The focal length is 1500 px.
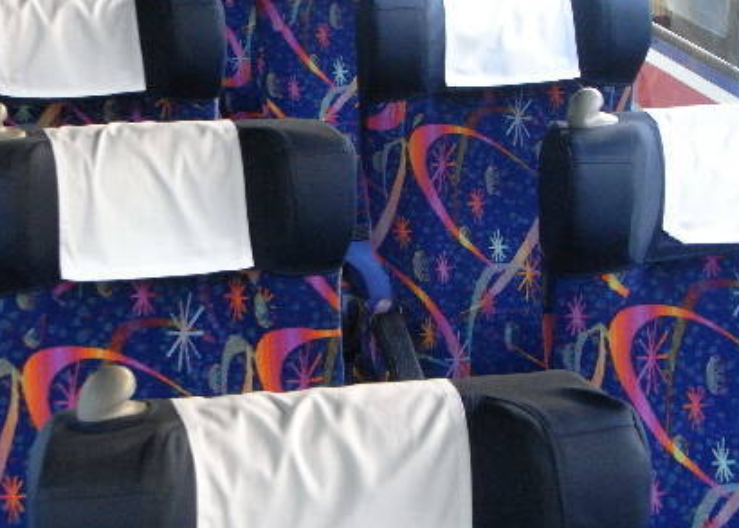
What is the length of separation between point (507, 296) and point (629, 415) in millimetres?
1728

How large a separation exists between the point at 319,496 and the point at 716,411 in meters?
0.96

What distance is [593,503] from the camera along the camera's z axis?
1327 mm

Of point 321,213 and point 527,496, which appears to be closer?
point 527,496

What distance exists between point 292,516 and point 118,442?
172 mm

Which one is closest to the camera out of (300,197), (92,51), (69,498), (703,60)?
(69,498)

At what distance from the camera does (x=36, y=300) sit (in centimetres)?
212

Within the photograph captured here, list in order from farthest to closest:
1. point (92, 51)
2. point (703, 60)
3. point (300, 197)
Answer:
1. point (703, 60)
2. point (92, 51)
3. point (300, 197)

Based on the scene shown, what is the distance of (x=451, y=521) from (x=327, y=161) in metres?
0.77

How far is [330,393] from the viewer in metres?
1.46

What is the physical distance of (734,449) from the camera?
2.17 metres

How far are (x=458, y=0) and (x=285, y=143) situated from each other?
3.45 feet

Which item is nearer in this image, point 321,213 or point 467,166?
point 321,213

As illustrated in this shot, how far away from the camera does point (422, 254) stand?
3.04 metres

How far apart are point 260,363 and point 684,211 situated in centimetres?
65

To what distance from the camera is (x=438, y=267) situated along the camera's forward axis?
3.05m

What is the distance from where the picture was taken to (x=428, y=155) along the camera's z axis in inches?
118

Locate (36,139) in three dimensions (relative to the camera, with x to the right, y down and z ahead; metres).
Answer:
(-0.45, -0.17, 2.08)

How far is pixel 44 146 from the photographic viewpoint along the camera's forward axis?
2.07 m

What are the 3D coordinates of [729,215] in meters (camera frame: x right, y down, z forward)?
(0.52, -0.07, 2.13)

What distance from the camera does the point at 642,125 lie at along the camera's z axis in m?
2.11

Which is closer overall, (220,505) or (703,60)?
(220,505)

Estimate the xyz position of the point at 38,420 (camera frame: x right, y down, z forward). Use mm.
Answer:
(-464, 220, 2148)
